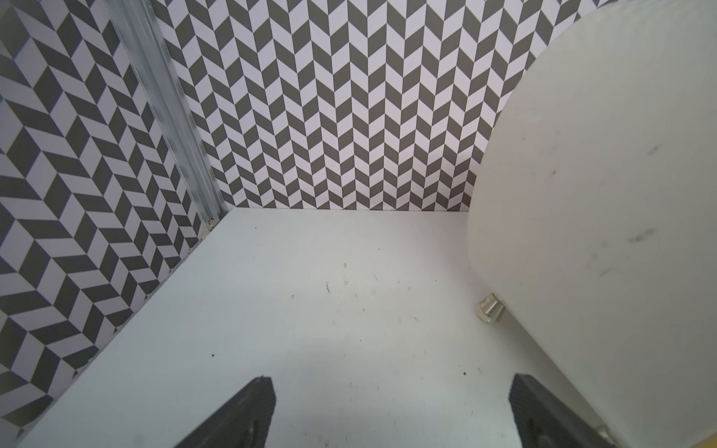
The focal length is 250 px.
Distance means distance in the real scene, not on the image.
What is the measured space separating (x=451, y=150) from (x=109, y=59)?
468 millimetres

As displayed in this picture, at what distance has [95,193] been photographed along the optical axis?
0.903 ft

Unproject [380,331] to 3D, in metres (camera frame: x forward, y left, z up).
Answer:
(0.251, -0.008, -0.091)

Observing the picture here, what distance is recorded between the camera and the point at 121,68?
307 mm

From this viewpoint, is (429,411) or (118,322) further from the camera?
(118,322)

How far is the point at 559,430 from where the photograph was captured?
64 millimetres

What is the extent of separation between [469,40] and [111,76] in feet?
1.489

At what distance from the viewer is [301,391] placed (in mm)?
210

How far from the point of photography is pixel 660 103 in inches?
3.93

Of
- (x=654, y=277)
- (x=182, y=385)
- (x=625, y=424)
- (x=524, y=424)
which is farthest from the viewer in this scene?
(x=182, y=385)

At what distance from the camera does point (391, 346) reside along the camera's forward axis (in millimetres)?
239

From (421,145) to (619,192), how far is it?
341 mm

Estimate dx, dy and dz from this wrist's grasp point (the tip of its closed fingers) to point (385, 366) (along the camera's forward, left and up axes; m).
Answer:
(0.129, -0.011, -0.060)

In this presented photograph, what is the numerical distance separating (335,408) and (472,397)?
11.2 centimetres

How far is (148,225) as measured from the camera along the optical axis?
33.8 cm

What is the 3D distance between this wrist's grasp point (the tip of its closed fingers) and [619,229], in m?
0.122

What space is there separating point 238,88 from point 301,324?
0.344m

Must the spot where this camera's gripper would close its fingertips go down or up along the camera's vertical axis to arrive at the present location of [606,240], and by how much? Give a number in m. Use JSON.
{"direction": "up", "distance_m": 0.048}

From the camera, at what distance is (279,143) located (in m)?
0.425

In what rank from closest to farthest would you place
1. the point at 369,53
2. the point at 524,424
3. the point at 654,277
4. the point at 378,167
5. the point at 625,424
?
the point at 524,424 < the point at 654,277 < the point at 625,424 < the point at 369,53 < the point at 378,167

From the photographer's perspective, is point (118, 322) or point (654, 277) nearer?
point (654, 277)

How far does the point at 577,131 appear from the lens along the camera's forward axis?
0.409ft

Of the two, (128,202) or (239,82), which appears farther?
(239,82)

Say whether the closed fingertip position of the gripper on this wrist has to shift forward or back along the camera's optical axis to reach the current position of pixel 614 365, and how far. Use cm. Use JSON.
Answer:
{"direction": "forward", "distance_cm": 2.3}

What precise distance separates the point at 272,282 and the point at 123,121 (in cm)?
26.2

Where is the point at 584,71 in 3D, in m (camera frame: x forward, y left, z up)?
(0.124, -0.105, 0.076)

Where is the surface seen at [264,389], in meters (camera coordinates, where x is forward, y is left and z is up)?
(0.085, 0.037, -0.049)
